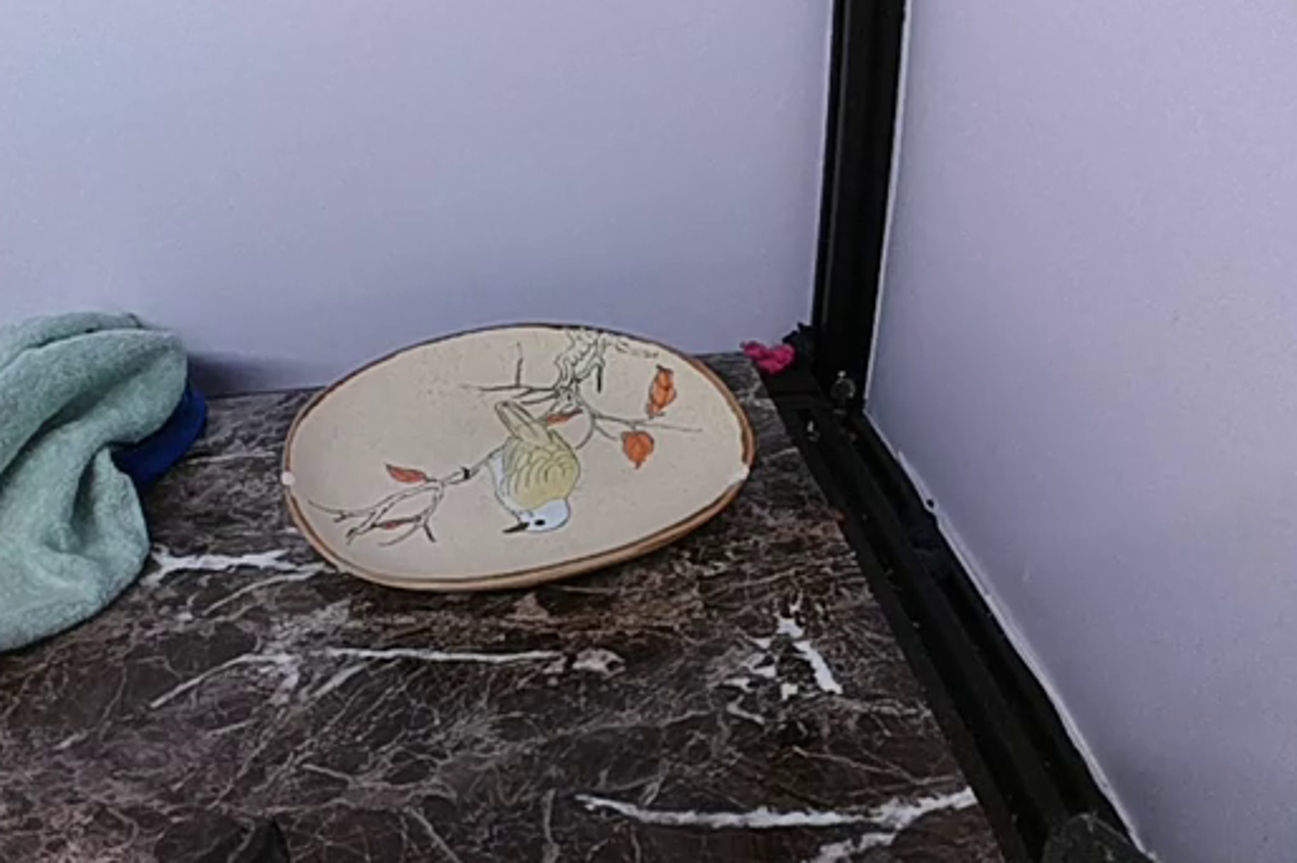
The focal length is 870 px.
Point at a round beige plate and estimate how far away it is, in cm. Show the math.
Position in the image: (500, 455)
Edges: (285, 491), (744, 421)
Apparent span = sqrt((744 - 285)^2 + (491 - 421)^2) = 464 px
True span: about 19.3 cm
Depth = focal length * true span / apparent span = 870 * 19.3 / 464 = 36.2 cm
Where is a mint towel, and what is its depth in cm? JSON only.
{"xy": [13, 523], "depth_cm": 29.9}
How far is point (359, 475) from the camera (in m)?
0.352
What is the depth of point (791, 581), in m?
0.318
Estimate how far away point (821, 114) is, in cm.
45.7
